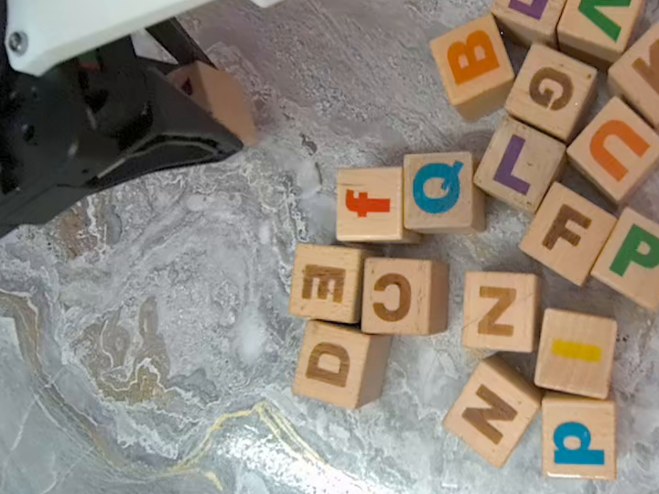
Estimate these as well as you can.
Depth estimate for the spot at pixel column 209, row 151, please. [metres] 0.284
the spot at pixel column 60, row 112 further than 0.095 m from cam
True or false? true
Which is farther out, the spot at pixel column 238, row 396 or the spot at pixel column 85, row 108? spot at pixel column 238, row 396
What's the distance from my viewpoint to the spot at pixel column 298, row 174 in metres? 0.318
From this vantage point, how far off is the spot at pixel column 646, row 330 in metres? 0.243
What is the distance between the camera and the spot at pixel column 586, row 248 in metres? 0.229
